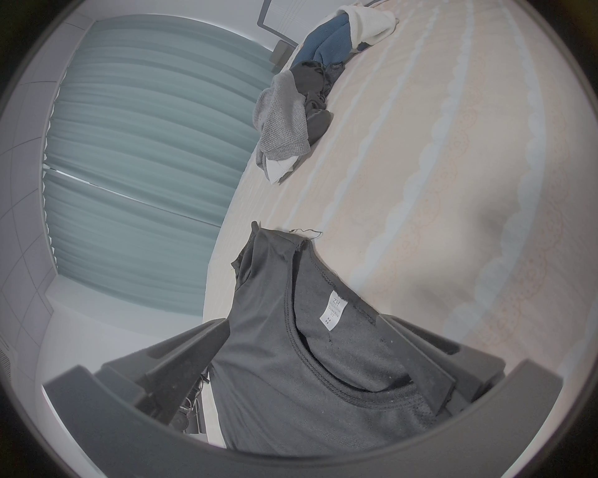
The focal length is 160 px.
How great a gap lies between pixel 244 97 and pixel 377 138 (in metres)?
1.484

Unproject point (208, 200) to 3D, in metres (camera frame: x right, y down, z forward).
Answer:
(-0.853, -0.366, 1.381)

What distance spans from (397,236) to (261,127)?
0.298 m

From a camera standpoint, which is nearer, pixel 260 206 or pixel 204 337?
pixel 204 337

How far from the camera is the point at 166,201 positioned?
1226 millimetres

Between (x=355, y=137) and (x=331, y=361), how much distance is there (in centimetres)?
23.1

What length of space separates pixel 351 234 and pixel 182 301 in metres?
2.575

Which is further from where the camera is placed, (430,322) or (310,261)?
(310,261)

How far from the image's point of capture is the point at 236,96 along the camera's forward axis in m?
1.003

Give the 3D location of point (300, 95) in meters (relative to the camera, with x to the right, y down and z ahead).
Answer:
(0.004, -0.269, 0.241)

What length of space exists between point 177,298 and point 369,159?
8.474ft

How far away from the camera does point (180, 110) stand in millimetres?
891

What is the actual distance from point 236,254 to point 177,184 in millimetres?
1279

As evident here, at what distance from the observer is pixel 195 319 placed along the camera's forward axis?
6.722 feet

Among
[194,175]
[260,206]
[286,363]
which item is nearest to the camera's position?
[286,363]

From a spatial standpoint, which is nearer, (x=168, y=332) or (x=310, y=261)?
(x=310, y=261)

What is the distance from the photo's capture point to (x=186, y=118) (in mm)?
947

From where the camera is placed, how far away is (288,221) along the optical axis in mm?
245

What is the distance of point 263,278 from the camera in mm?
258

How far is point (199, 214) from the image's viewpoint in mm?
1419

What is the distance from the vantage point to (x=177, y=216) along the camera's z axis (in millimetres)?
1336

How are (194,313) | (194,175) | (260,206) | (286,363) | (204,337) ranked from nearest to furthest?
(204,337) < (286,363) < (260,206) < (194,175) < (194,313)

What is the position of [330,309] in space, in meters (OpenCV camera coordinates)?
(0.028, 0.062, 0.133)
